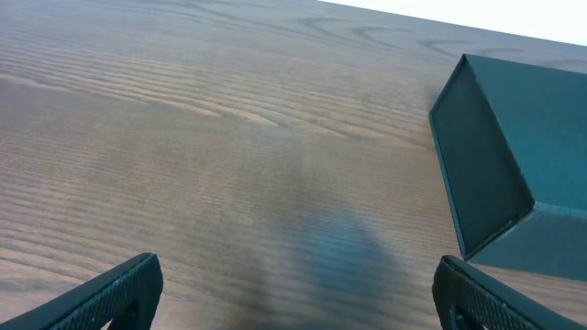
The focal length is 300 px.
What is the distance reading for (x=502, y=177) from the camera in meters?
0.209

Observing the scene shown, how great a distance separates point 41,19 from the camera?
0.395 m

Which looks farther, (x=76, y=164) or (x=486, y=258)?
(x=76, y=164)

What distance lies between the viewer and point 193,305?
0.195m

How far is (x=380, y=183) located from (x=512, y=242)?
10.9 centimetres

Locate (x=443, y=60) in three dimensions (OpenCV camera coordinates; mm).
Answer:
(221, -158, 444)

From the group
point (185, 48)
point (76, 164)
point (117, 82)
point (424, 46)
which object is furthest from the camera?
point (424, 46)

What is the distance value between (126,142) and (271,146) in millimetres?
135

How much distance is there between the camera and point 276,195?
25.8 cm

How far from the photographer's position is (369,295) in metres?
0.212

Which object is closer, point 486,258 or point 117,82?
point 486,258

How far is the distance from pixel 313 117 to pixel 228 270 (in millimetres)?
184

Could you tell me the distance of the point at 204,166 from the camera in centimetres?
27.0

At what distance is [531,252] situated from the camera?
21.1 centimetres

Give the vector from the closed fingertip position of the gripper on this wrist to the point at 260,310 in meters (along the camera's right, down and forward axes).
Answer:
(-0.023, 0.063, 0.103)

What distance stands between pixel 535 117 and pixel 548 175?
0.064 m

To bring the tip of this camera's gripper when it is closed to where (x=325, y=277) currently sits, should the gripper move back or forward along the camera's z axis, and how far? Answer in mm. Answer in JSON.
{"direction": "forward", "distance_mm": 122}

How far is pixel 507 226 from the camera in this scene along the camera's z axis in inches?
7.69

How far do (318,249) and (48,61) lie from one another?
37.2cm

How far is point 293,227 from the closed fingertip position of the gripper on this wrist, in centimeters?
14.6

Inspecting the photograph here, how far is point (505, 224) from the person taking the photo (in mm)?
197

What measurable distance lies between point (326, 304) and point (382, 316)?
1.55 inches

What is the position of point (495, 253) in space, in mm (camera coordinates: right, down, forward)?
(148, 65, 218)

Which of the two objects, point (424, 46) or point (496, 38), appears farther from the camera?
point (496, 38)

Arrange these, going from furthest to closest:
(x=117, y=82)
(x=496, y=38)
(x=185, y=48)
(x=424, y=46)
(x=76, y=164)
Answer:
(x=496, y=38)
(x=424, y=46)
(x=185, y=48)
(x=117, y=82)
(x=76, y=164)

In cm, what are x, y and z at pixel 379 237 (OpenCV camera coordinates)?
(6.8, 5.9, 24.2)

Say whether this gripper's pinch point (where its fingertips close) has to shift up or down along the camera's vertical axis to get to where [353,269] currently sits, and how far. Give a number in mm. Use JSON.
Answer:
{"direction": "down", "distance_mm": 44}
